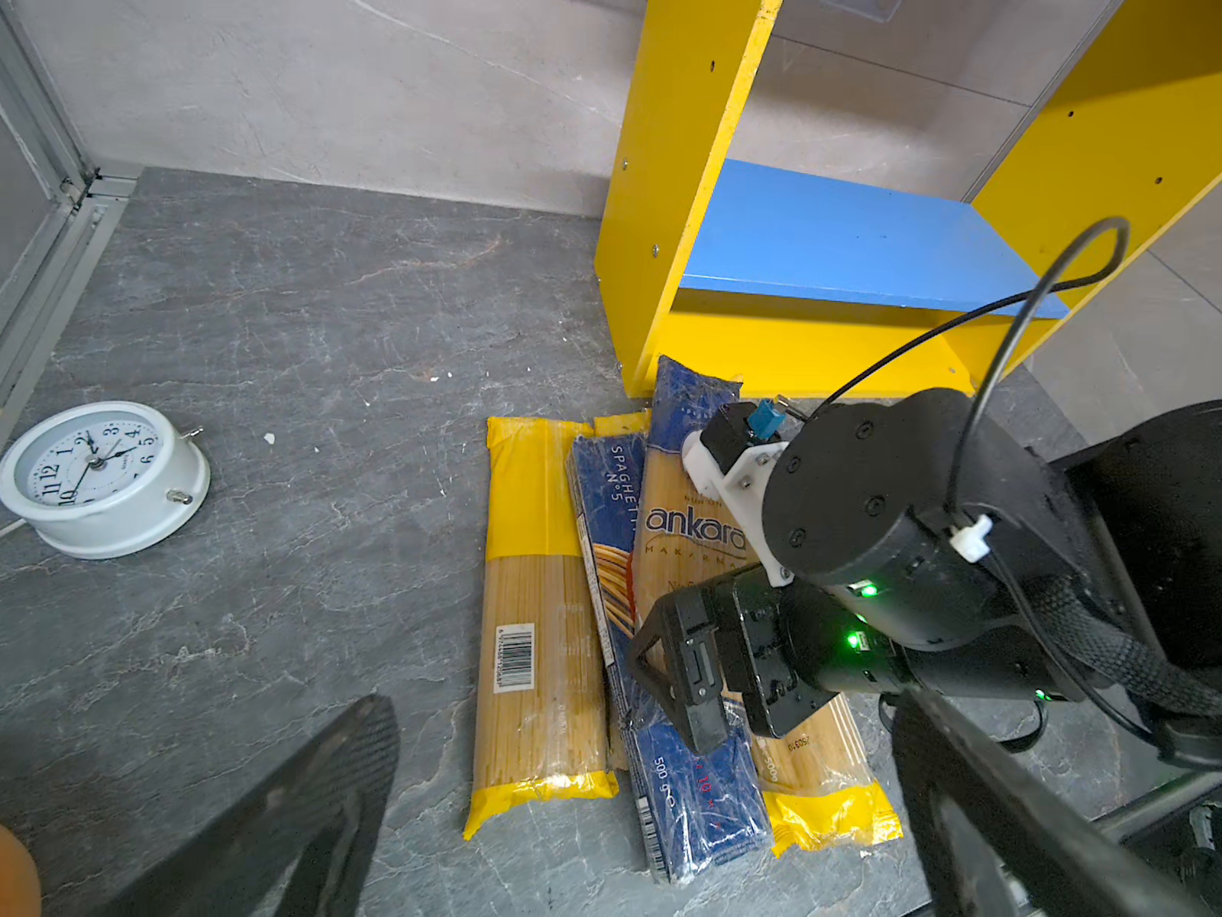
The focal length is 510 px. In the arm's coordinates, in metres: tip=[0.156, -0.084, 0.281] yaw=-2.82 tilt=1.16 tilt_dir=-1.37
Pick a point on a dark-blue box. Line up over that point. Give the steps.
Dark-blue box: pixel (677, 793)
Where the gripper would land: (521, 837)
Gap right in the picture ≈ 0.078 m
Gap up in the picture ≈ 0.015 m
Picture right, in the arm's axes = (cos(yaw), sin(yaw)) = (cos(-2.82), sin(-2.82)) = (-0.949, -0.316)
Picture up, in the arm's axes = (-sin(yaw), cos(yaw)) = (0.316, -0.949)
Move = gap right × picture right + gap up × picture up = 0.078 × (-0.949, -0.316) + 0.015 × (0.316, -0.949) = (-0.069, -0.039) m
New position = tip + move = (0.156, -0.084) + (-0.069, -0.039) = (0.087, -0.123) m
Distance to move = √((-0.069)² + (-0.039)²) = 0.079 m
Lined up already (within 0.02 m)? 0.079 ≥ 0.02, so no
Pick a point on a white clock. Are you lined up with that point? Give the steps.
White clock: pixel (101, 476)
Where the gripper would land: (521, 837)
Gap right in the picture ≈ -0.279 m
Gap up in the picture ≈ 0.162 m
Picture right, in the arm's axes = (cos(yaw), sin(yaw)) = (cos(-2.82), sin(-2.82)) = (-0.949, -0.316)
Picture up, in the arm's axes = (-sin(yaw), cos(yaw)) = (0.316, -0.949)
Move = gap right × picture right + gap up × picture up = -0.279 × (-0.949, -0.316) + 0.162 × (0.316, -0.949) = (0.316, -0.066) m
New position = tip + move = (0.156, -0.084) + (0.316, -0.066) = (0.472, -0.150) m
Distance to move = √(0.316² + (-0.066)²) = 0.323 m
Lined up (within 0.02 m)? 0.323 ≥ 0.02, so no
